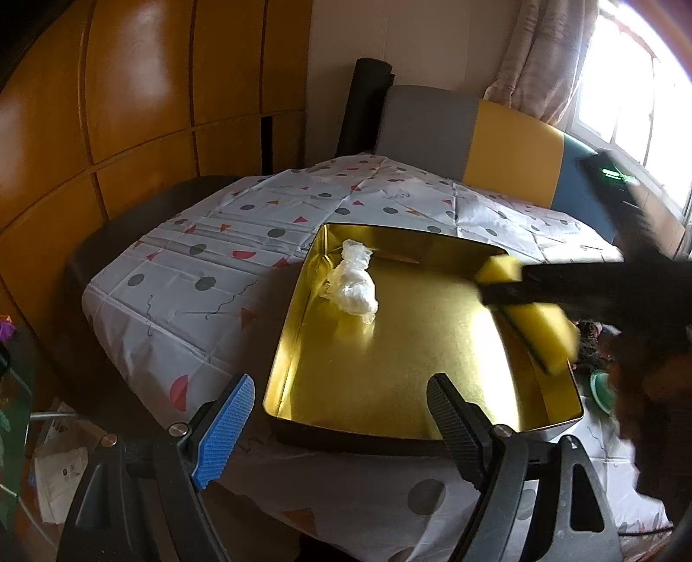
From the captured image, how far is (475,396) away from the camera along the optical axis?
22.3 centimetres

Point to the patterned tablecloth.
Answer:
(181, 276)

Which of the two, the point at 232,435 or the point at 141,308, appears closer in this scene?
the point at 232,435

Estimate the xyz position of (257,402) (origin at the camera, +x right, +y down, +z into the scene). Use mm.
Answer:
(-71, 87, 210)

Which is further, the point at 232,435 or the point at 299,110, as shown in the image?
the point at 299,110

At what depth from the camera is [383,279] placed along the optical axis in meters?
0.343

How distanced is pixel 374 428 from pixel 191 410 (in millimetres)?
159

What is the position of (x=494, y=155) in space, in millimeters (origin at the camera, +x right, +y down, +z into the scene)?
(576, -549, 762)

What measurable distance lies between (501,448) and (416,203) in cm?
56.8

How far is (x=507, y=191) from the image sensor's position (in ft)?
2.629

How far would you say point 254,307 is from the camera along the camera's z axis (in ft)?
0.970

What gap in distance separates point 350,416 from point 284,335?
3.40 inches

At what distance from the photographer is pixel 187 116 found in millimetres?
610

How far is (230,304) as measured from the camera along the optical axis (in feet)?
0.975

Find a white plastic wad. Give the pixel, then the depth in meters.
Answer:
(352, 288), 0.274 meters

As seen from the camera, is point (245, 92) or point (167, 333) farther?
point (245, 92)

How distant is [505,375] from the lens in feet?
0.789

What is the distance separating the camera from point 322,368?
24.2cm

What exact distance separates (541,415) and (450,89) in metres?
1.302
